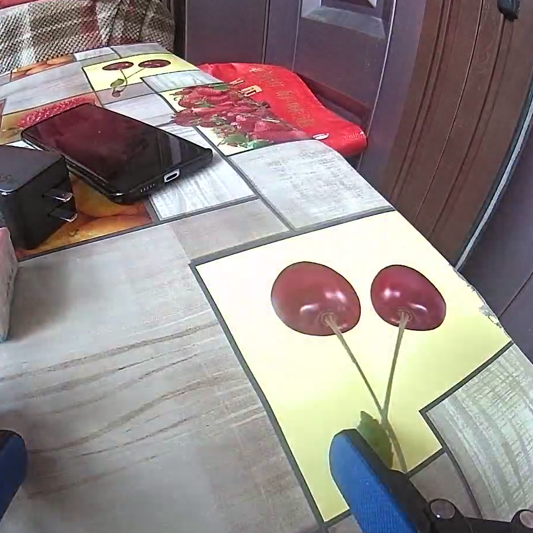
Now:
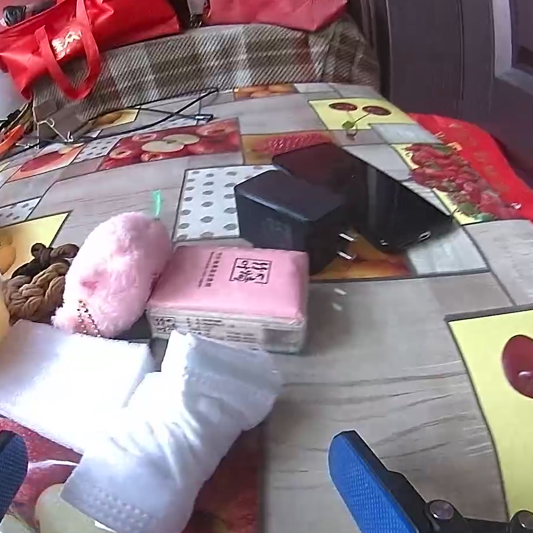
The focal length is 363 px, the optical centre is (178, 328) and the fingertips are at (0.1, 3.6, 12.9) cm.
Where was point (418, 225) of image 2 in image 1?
[164, 166]
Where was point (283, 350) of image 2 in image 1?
out of view
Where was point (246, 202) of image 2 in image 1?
out of view
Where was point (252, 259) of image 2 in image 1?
out of view
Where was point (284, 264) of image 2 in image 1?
out of view
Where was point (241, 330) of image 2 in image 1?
out of view
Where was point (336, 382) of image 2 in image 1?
[44, 367]
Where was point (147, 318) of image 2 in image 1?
out of view
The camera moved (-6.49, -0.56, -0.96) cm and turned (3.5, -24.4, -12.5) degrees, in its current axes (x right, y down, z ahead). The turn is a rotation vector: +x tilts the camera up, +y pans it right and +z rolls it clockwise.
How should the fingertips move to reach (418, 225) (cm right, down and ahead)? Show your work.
Match in image 1: (164, 166)
Lens distortion: too large to triangulate
Depth ~ 19.2 cm
Right of the camera ~ 15.7 cm
Down from the camera ~ -6.8 cm
From the fingertips = (right, down, depth) - fingertips = (15.7, -6.8, 19.2) - (0.1, 3.6, 12.9) = (15.6, -10.4, 6.3) cm
Between the fingers? no
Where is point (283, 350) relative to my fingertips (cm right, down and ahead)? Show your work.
Match in image 1: out of view, so can't triangulate
Depth ~ 15.9 cm
Right of the camera ~ 4.8 cm
Down from the camera ~ 1.0 cm
From the fingertips = (right, down, depth) - fingertips = (4.8, 1.0, 15.9) - (0.1, 3.6, 12.9) = (4.7, -2.6, 3.0) cm
Between the fingers? no
